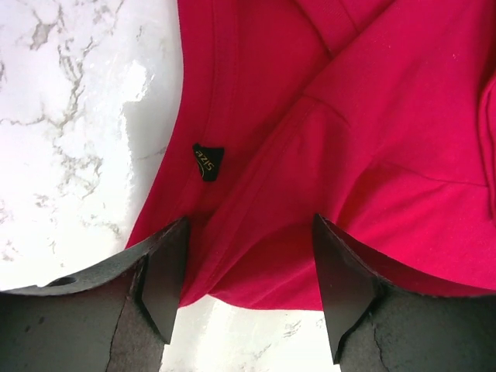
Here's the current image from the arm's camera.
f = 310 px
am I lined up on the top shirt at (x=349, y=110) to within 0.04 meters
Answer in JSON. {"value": false}
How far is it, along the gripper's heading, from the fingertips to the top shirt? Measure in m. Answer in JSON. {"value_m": 0.034}
